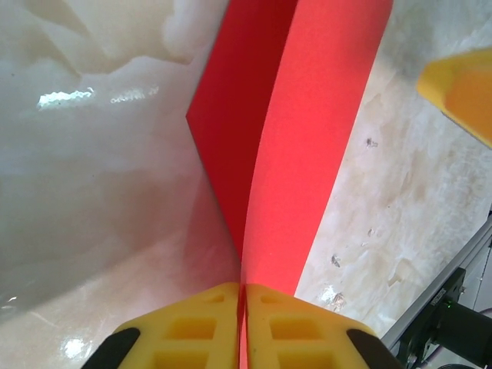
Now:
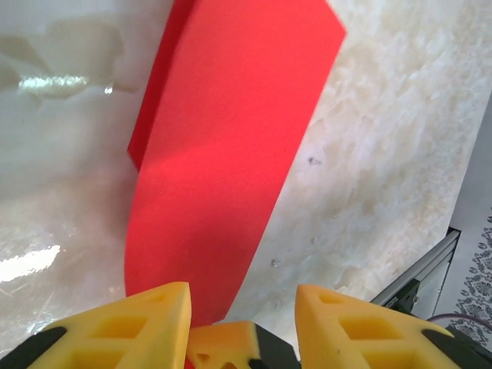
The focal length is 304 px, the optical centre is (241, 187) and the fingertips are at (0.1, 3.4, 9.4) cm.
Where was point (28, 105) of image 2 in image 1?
[64, 82]
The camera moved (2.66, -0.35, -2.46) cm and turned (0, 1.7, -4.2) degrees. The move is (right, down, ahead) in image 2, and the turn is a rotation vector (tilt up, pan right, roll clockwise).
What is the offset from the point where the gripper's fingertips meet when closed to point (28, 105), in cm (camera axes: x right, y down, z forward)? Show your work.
Match in image 1: (64, 82)
Lens distortion: small
With the camera's turn undone = (64, 82) rotated by (0, -1.7, 4.2) degrees = (60, 67)
Parallax in y = 67 - 105 = -38 px
Pixels from centre = 67 - 187 = -120 px
Depth = (focal length * move down - pixels from centre * move ahead) / parallax = (304 * (-0.35) - (-120) * (-2.46)) / (-38) = (-106.4 - 295.2) / (-38) = -401.6 / (-38) = 10.6 cm
Right of the camera ~ -7.6 cm
Down from the camera ~ -2.9 cm
Offset = (right, down, depth) - fingertips = (-7.6, -2.9, 10.6) - (0.1, 3.4, 9.4) = (-7.7, -6.3, 1.2) cm
Between the fingers? no
